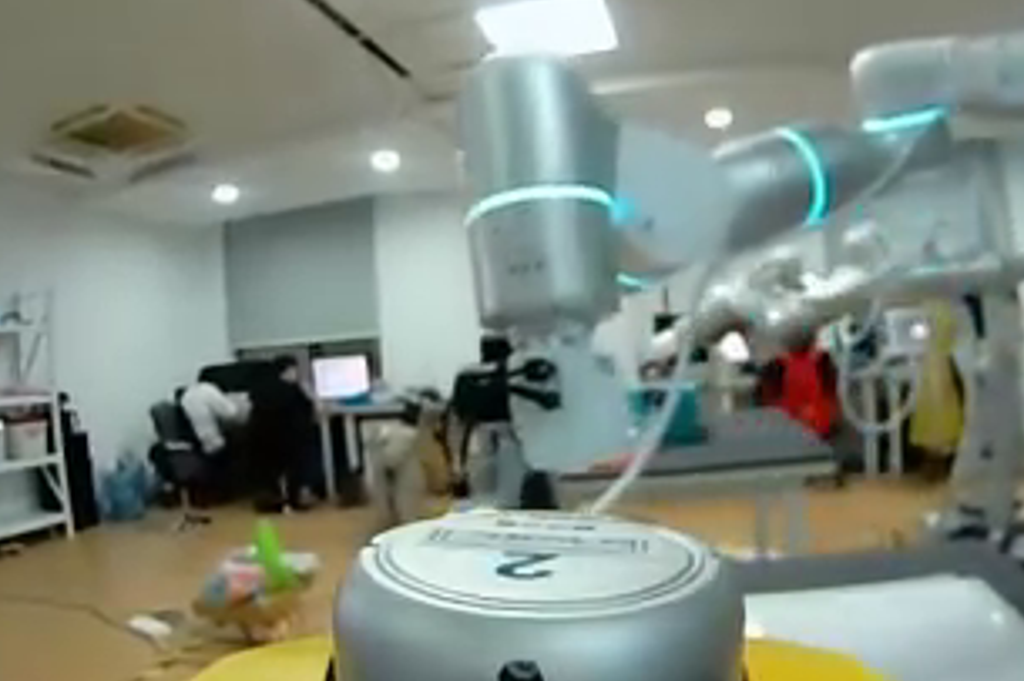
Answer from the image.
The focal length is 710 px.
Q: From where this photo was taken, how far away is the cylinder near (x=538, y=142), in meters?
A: 0.451 m.
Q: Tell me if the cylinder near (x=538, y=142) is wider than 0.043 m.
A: Yes.
